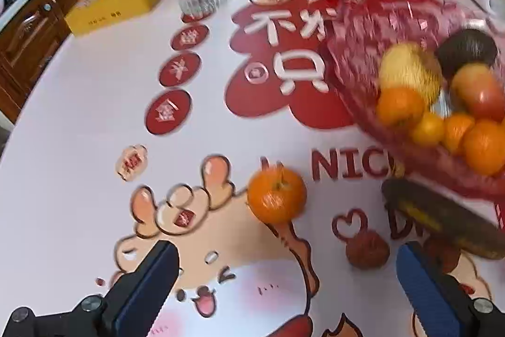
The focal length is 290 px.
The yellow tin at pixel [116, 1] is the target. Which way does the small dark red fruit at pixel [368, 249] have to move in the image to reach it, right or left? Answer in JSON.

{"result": "left"}

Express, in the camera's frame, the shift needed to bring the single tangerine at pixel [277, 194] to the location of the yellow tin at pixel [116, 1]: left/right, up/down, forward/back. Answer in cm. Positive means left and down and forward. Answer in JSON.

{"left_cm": 28.1, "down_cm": -29.9, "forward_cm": 16.9}

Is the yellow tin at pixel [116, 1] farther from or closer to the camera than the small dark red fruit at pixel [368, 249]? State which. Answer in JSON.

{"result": "farther"}

